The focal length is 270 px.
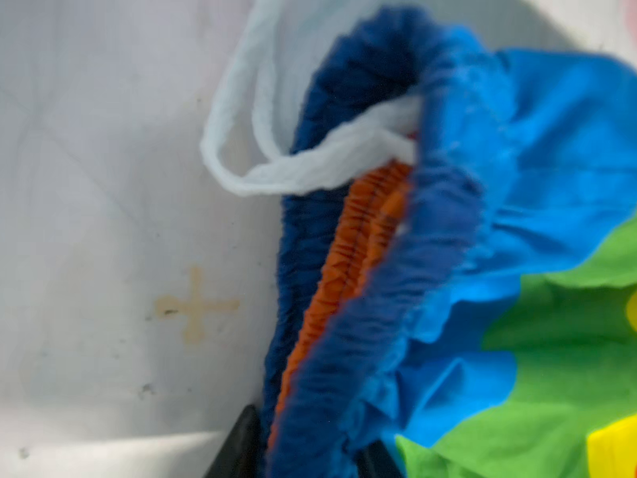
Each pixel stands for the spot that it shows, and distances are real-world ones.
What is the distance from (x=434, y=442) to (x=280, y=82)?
11.6 centimetres

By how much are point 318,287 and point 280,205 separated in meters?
0.025

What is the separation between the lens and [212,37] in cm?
6.5

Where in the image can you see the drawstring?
(301,165)

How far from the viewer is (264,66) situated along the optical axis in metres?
0.070

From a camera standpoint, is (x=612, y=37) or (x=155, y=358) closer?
(x=155, y=358)

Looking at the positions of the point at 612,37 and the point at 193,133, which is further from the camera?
the point at 612,37

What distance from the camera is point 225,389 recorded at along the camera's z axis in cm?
8.6

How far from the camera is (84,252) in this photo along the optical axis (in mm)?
65

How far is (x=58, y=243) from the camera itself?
6.2 centimetres

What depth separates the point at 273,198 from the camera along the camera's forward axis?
78 millimetres

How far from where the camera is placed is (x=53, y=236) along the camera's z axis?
62mm

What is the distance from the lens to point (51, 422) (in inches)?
2.72

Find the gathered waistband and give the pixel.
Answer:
[341, 290]

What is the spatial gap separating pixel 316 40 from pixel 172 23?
0.112ft

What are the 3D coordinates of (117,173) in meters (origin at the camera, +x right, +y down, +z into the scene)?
(-0.050, -0.015, 0.064)

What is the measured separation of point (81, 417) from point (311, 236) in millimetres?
86

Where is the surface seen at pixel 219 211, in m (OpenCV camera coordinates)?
(-0.028, -0.007, 0.074)

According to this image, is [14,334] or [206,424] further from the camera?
[206,424]
